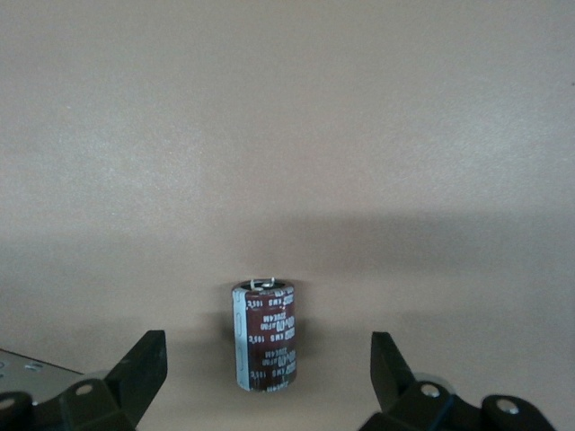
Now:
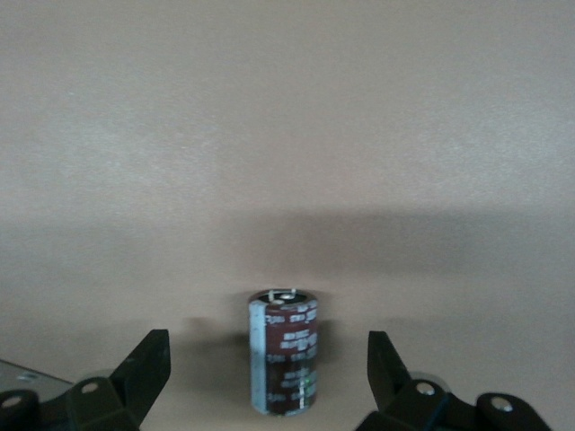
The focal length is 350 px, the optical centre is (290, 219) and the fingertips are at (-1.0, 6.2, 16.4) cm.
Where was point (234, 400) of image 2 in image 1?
[221, 379]
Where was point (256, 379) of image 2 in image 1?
[240, 359]
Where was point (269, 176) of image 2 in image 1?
[249, 176]
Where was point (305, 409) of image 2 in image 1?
[286, 385]
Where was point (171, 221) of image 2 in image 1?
[161, 220]
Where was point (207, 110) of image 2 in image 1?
[192, 119]
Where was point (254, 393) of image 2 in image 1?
[239, 372]
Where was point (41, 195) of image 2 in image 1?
[43, 199]
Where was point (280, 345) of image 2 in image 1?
[260, 327]
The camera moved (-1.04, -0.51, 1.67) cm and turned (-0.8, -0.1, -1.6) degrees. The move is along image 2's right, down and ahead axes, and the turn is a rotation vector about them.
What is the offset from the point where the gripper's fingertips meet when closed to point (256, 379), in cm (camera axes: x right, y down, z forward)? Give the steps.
In image 1: (240, 359)
Lens distortion: small
Corrected for the turn = (240, 359) rotated by (0.8, 0.1, 1.6) degrees = (237, 352)
Disparity in y = 352 - 379 = -27 px
Pixels from centre = 352 - 219 = 133 px
Depth = (focal length × move down - pixels from centre × move ahead) / disparity = (350 × (-0.51) - 133 × 1.67) / (-27) = (-178.5 - 222.11) / (-27) = -400.61 / (-27) = 14.8 cm
Right of the camera = (x - centre x) × depth / focal length = (256 - 290) × 14.8 / 350 = -1.4 cm
Down from the camera = (y - centre y) × depth / focal length = (379 - 219) × 14.8 / 350 = 6.8 cm
From the fingertips = (right, down, depth) - fingertips = (-1.4, 6.8, 14.8) - (-1.0, 6.2, 16.4) = (-0.4, 0.6, -1.6) cm
Between the fingers? yes
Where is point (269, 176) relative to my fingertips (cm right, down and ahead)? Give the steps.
In image 1: (249, 176)
Lens distortion: small
Corrected for the turn = (249, 176) rotated by (0.8, 0.1, 1.6) degrees = (251, 170)
Disparity in x = 251 - 269 = -18 px
Pixels from centre = 251 - 290 = -39 px
Depth = (focal length × move right - pixels from centre × move ahead) / disparity = (350 × (-1.04) - (-39) × 1.67) / (-18) = (-364 - (-65.13)) / (-18) = -298.87 / (-18) = 16.6 cm
Right of the camera = (x - centre x) × depth / focal length = (269 - 290) × 16.6 / 350 = -1.0 cm
Down from the camera = (y - centre y) × depth / focal length = (176 - 219) × 16.6 / 350 = -2.0 cm
From the fingertips = (right, down, depth) - fingertips = (-1.0, -2.0, 16.6) - (-1.0, 6.2, 16.4) = (0.0, -8.2, 0.2) cm
Between the fingers? no
